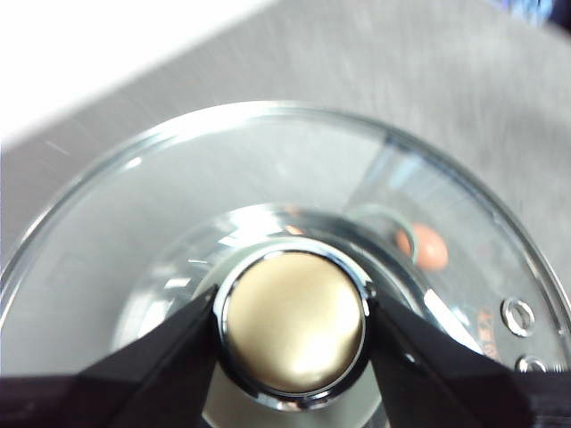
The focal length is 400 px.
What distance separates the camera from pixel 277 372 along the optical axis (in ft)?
0.325

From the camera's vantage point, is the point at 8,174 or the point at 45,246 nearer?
the point at 45,246

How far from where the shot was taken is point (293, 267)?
0.111m

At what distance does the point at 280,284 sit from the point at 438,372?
45 mm

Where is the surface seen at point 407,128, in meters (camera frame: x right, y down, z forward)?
(0.165, -0.123, 0.582)

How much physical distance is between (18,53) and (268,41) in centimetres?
35.1

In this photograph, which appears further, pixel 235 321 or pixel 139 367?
pixel 235 321

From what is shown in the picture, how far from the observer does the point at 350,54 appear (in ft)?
2.152

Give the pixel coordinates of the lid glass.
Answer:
(428, 247)

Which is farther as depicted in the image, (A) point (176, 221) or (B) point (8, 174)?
(B) point (8, 174)

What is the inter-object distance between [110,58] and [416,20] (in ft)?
1.654

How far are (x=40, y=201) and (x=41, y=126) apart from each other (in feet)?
0.399

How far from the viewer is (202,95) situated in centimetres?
59.5

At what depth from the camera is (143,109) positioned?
57.5 cm

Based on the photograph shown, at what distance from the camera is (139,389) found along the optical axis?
7.3 centimetres

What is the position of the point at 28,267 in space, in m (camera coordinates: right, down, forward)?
(-0.128, 0.026, 0.199)

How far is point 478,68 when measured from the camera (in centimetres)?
65.1

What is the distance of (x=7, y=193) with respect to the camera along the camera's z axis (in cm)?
49.9
